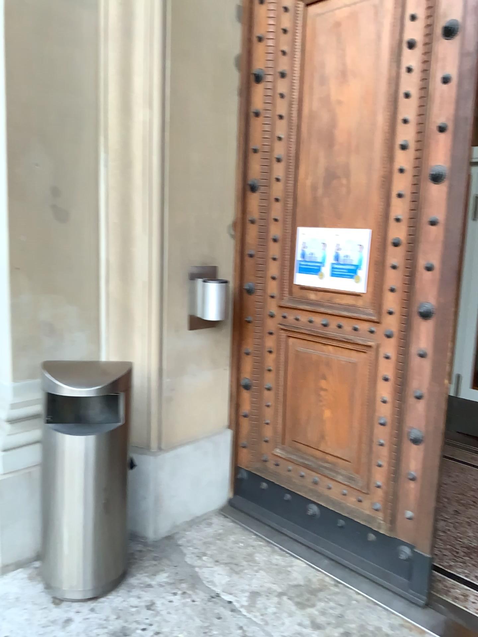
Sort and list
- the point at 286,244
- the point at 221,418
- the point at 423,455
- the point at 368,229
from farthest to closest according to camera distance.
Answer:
the point at 221,418
the point at 286,244
the point at 368,229
the point at 423,455

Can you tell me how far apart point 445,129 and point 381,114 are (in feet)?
1.16

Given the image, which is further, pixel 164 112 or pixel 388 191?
pixel 164 112

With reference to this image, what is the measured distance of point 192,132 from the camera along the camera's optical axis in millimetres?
2736

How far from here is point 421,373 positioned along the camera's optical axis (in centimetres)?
238

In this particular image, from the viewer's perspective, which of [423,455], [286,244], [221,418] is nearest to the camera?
[423,455]

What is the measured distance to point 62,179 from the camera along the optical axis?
266 centimetres

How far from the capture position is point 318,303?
2.73 meters

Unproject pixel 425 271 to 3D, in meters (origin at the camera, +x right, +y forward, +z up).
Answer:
(0.81, 2.30, 0.17)

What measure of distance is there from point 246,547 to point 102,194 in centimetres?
198

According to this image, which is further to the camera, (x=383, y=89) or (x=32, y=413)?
(x=32, y=413)

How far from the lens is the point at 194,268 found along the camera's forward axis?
2852mm

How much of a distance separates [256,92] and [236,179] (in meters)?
0.47

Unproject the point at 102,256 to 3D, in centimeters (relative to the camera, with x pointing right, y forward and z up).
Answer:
(-69, 271, 28)

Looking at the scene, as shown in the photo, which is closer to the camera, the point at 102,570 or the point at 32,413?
the point at 102,570

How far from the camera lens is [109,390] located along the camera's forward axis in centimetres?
240

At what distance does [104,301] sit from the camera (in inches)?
108

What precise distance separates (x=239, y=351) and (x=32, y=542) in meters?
1.43

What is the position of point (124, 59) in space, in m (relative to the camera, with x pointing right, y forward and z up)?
(-0.56, 2.63, 1.25)

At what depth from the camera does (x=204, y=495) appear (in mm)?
3076

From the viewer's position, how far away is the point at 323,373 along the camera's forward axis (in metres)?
2.73

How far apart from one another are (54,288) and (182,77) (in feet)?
4.09

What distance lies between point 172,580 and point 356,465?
1.04 m
